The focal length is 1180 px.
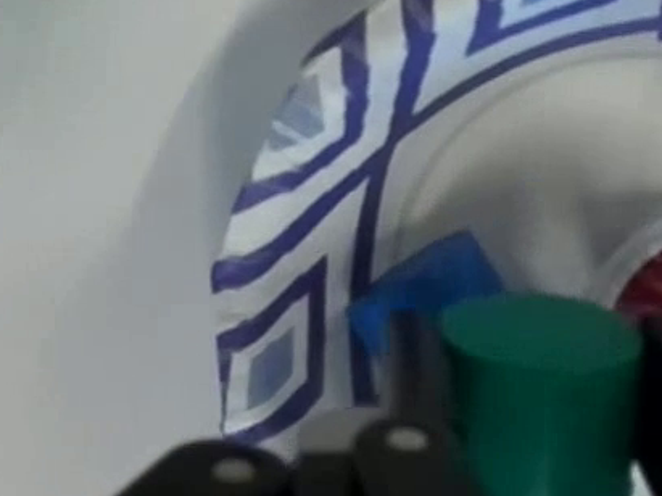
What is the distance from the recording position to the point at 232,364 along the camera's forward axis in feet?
0.756

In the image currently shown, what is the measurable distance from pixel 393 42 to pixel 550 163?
49mm

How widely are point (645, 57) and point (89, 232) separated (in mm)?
128

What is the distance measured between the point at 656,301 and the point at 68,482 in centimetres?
15.4

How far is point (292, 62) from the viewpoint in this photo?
252 mm

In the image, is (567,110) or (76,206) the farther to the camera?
(76,206)

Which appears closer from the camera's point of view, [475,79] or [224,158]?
[475,79]

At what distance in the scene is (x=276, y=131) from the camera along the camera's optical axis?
0.729 ft

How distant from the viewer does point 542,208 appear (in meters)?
0.244

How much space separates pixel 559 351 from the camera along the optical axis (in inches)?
6.24

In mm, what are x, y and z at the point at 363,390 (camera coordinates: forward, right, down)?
(248, 7, 30)

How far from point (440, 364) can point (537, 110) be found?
4.12 inches

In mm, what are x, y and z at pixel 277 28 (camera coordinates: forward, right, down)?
(251, -11, -47)

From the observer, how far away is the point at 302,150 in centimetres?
22.0

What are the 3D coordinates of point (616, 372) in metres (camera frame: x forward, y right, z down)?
(0.154, 0.037, 0.016)

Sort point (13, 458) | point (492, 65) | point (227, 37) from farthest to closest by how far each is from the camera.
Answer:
point (13, 458), point (227, 37), point (492, 65)

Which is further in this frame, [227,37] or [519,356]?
[227,37]

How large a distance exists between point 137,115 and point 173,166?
0.014 meters

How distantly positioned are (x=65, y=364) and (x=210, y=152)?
6.4 centimetres

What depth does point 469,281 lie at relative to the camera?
23.0 centimetres

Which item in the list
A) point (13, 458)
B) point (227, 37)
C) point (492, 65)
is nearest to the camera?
point (492, 65)

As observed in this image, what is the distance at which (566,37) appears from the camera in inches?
8.71

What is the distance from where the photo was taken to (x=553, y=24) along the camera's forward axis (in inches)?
8.42
